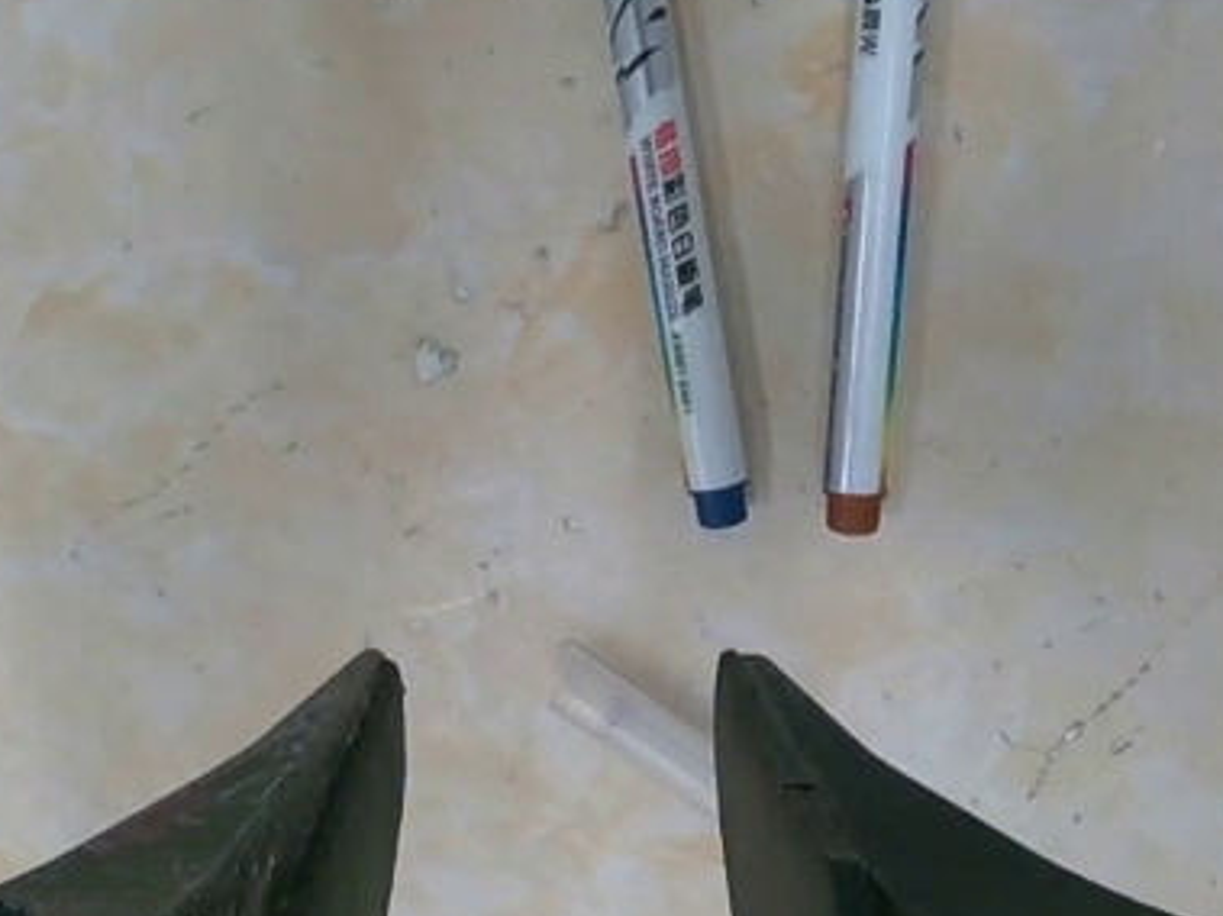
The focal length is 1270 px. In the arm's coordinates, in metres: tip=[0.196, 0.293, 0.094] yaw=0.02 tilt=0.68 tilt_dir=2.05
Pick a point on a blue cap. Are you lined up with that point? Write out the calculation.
Blue cap: pixel (721, 504)
Going straight down, the gripper lands at: (716, 540)
Error right in the picture: about 0.001 m
Error up in the picture: about 0.007 m
Picture right, in the arm's axes = (cos(yaw), sin(yaw)) = (cos(0.02), sin(0.02)) = (1.000, 0.020)
Picture up, in the arm's axes = (-sin(yaw), cos(yaw)) = (-0.020, 1.000)
Move = error right * picture right + error up * picture up = 0.001 * (1.000, 0.020) + 0.007 * (-0.020, 1.000) = (0.001, 0.007) m
New position = tip + move = (0.196, 0.293) + (0.001, 0.007) = (0.197, 0.300) m
Length of the move = sqrt(0.001^2 + 0.007^2) = 0.007 m
Lined up (within 0.02 m)? 0.007 < 0.02, so yes
